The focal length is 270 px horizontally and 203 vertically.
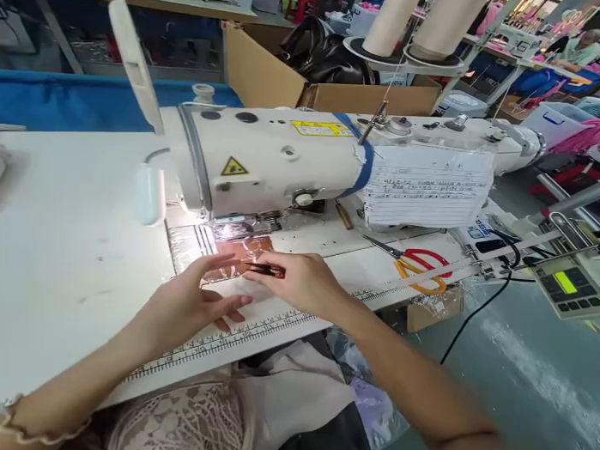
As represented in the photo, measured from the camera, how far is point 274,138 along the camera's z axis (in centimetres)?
22.4

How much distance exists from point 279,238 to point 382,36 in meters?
0.46

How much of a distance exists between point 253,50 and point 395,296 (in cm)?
66.7

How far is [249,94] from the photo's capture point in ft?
2.06

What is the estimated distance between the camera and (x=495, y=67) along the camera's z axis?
2566 mm

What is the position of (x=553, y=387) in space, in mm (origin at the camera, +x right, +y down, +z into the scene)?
(1124, 959, 1119)

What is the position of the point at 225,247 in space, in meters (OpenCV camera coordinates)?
(-0.108, 0.044, 0.412)

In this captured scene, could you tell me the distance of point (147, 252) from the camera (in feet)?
1.26

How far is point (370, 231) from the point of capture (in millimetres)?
475

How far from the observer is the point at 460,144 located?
28.7 centimetres

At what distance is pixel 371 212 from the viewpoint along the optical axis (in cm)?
30.3

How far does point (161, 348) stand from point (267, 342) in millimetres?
140

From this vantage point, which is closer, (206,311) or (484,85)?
(206,311)

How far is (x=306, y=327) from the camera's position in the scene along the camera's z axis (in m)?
0.36

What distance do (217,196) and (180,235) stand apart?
21.4 cm

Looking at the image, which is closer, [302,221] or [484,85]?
[302,221]

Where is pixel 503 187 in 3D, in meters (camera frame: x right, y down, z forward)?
(1.882, -0.458, 2.315)

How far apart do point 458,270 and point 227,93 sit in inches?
31.32

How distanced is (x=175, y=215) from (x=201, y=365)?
0.868 ft

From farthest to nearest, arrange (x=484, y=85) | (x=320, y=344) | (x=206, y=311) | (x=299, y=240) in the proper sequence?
(x=484, y=85) > (x=320, y=344) > (x=299, y=240) > (x=206, y=311)

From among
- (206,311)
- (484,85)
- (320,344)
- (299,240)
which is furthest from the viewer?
(484,85)

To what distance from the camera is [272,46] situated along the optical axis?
0.63 m
